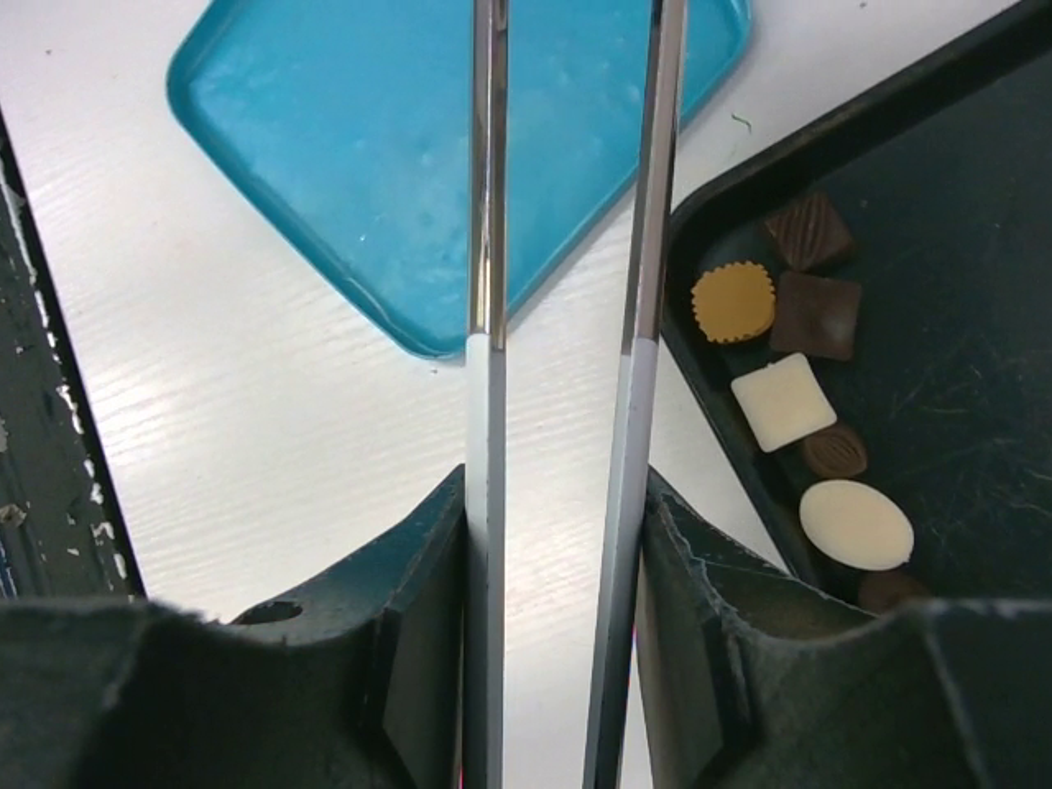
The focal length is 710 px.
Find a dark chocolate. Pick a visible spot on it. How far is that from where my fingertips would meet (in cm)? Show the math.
Where the fingertips would meet: at (554, 477), depth ≈ 15.0 cm
Dark chocolate: at (819, 303), depth ≈ 24.3 cm
Forward = object depth - fingertip depth = 24.3 - 15.0 = 9.3 cm
Right of the fingertips ≈ 9.0 cm
Down from the fingertips ≈ -4.9 cm
Distance = √(forward² + right² + down²) = √(9.3² + 9.0² + (-4.9)²) = 13.8 cm
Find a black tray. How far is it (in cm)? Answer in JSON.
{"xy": [1046, 189], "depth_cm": 24.4}
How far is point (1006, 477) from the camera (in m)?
0.25
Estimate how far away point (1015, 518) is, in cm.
24.6
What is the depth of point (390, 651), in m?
0.07
